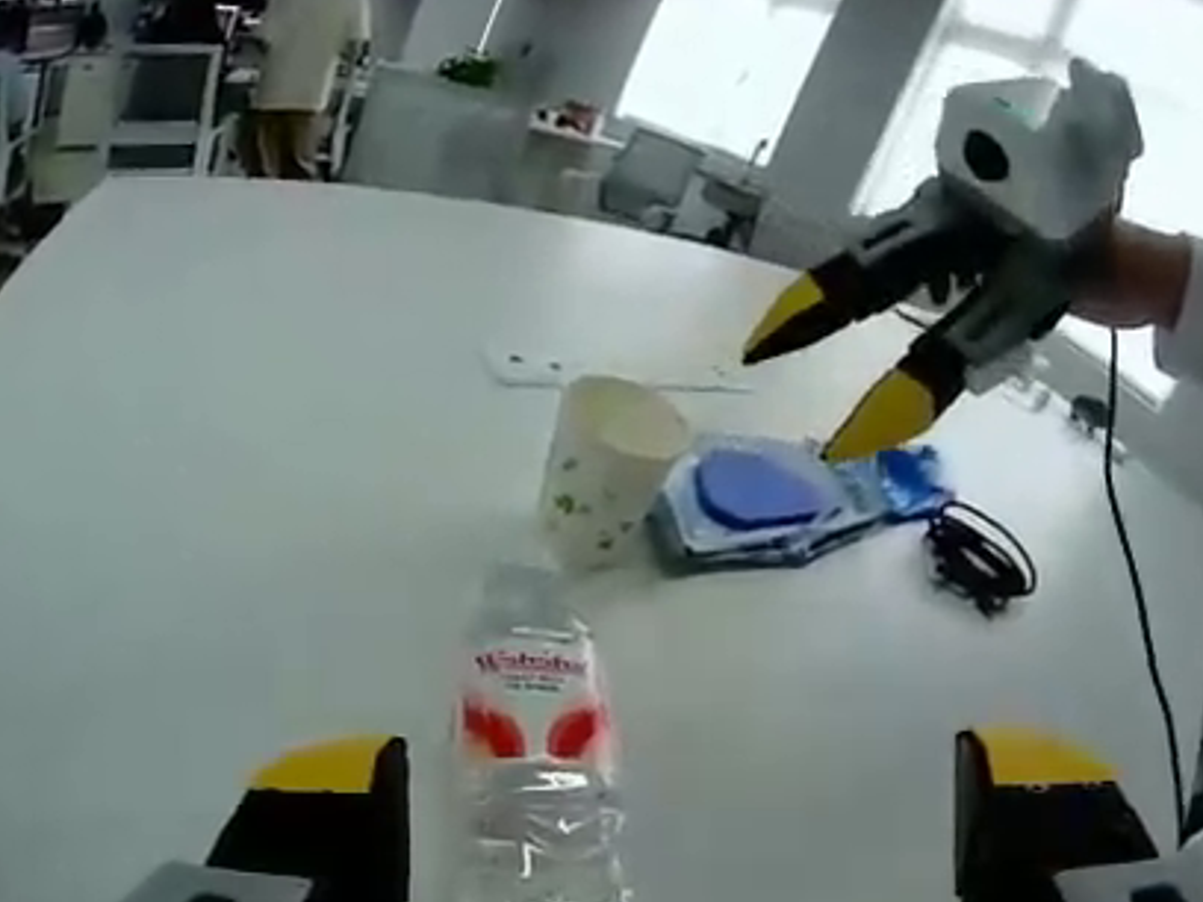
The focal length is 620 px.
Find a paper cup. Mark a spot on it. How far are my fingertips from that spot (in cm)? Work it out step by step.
Where the fingertips would meet: pixel (671, 708), depth: about 12.4 cm
Paper cup: pixel (620, 437), depth: about 28.6 cm
Ahead = object depth - fingertip depth = 28.6 - 12.4 = 16.2 cm
Right of the fingertips: about -2.6 cm
Down from the fingertips: about -6.5 cm
Total distance = sqrt(ahead^2 + right^2 + down^2) = sqrt(16.2^2 + (-2.6)^2 + (-6.5)^2) = 17.6 cm
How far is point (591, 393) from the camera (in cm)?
30.6
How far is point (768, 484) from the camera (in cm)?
44.0
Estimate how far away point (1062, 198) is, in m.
0.191
